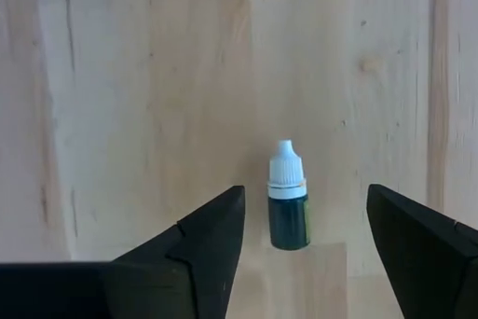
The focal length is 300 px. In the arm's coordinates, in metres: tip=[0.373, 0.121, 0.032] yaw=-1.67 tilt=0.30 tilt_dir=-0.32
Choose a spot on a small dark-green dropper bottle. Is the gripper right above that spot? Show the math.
Small dark-green dropper bottle: pixel (290, 197)
Going straight down, the gripper lands at: (305, 187)
Error right in the image ≈ -0.007 m
Error up in the image ≈ -0.005 m
Image right, in the arm's axes = (cos(yaw), sin(yaw)) = (cos(-1.67), sin(-1.67)) = (-0.099, -0.995)
Image up, in the arm's axes = (-sin(yaw), cos(yaw)) = (0.995, -0.099)
Move = error right × image right + error up × image up = -0.007 × (-0.099, -0.995) + (-0.005) × (0.995, -0.099) = (-0.004, 0.007) m
Target = tip + move = (0.373, 0.121) + (-0.004, 0.007) = (0.369, 0.128) m
Distance to move = √((-0.004)² + 0.007²) = 0.008 m
Lined up (within 0.02 m)? 0.008 < 0.02, so yes
